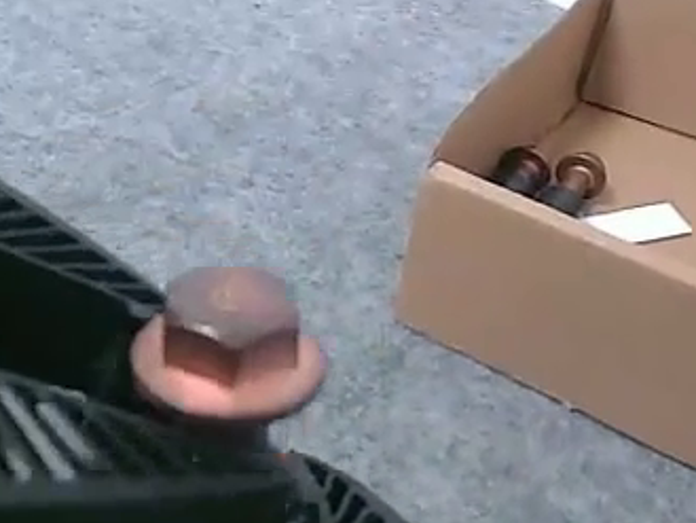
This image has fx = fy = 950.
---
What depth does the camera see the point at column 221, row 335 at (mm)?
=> approx. 111 mm
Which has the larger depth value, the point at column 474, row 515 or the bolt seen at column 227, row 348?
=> the point at column 474, row 515
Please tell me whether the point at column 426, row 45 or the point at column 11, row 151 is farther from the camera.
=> the point at column 426, row 45
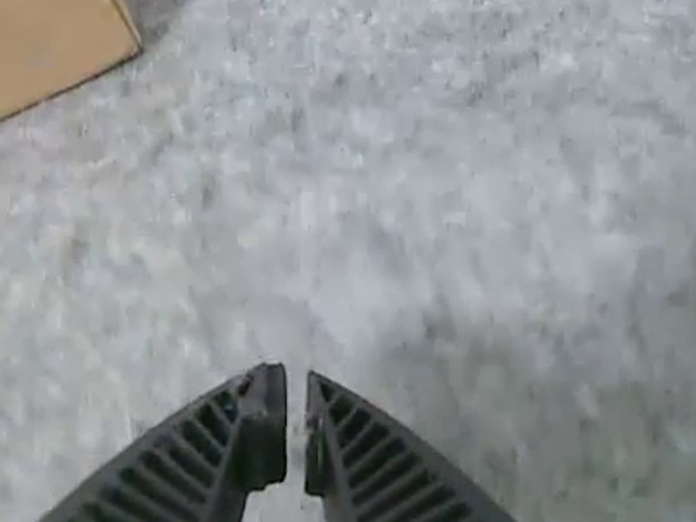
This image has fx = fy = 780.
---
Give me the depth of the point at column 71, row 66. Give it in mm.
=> approx. 227 mm
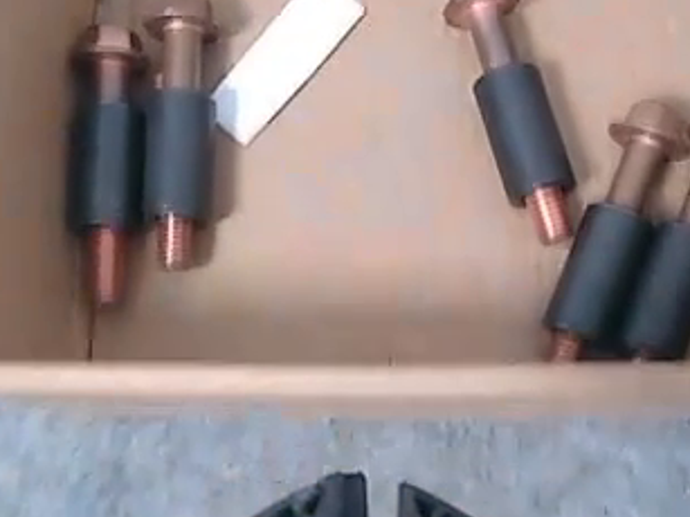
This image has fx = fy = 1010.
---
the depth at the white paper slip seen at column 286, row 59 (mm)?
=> approx. 290 mm
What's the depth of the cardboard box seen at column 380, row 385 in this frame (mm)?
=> approx. 196 mm
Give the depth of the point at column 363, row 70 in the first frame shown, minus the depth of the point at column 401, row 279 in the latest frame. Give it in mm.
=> 225 mm
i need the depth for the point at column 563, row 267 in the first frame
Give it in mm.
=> approx. 290 mm
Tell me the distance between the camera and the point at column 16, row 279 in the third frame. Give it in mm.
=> approx. 250 mm
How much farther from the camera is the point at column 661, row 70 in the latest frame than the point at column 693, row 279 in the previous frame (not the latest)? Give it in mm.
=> 94 mm
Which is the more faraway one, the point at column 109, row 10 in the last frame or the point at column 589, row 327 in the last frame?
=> the point at column 109, row 10 in the last frame
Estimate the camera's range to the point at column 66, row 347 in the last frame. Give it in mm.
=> approx. 270 mm
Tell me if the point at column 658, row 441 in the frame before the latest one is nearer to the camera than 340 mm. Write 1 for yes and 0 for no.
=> 1
